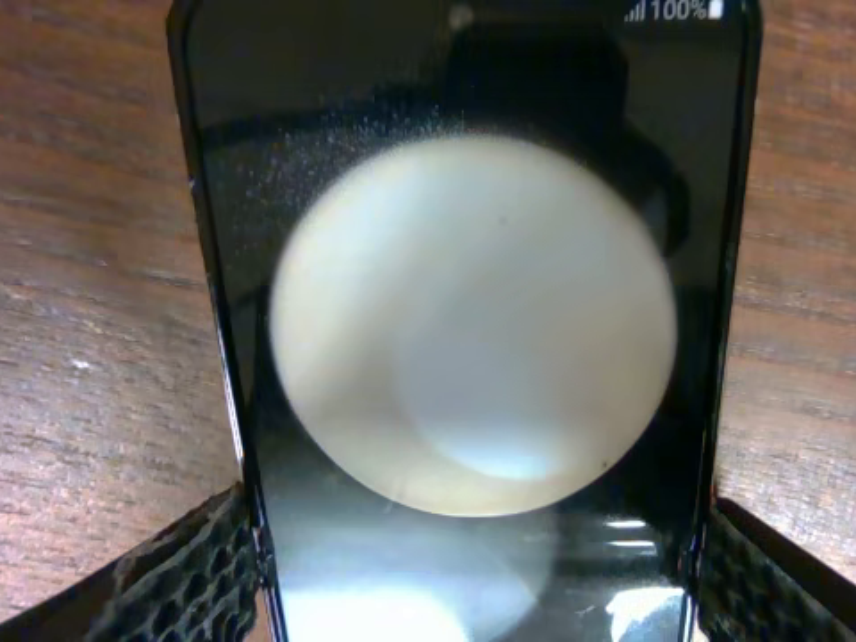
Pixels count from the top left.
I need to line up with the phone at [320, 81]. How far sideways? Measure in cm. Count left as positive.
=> 2.2
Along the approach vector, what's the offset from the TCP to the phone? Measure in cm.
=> 1.4
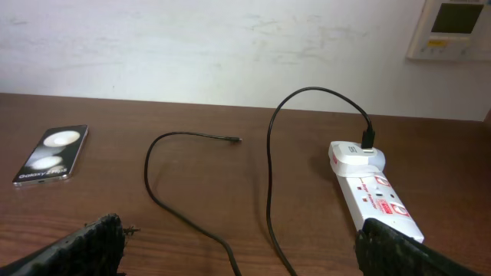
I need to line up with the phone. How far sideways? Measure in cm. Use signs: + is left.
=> 30.3
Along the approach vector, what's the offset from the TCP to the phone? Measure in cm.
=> 25.5
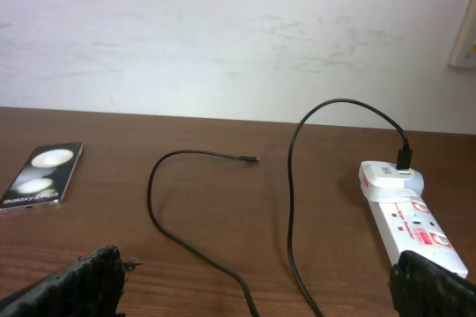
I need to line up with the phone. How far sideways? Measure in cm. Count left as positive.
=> 30.5
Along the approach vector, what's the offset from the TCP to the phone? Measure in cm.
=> 26.2
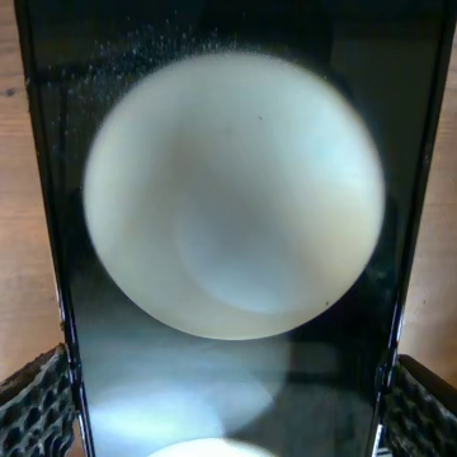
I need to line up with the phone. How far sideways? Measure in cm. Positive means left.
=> 1.2
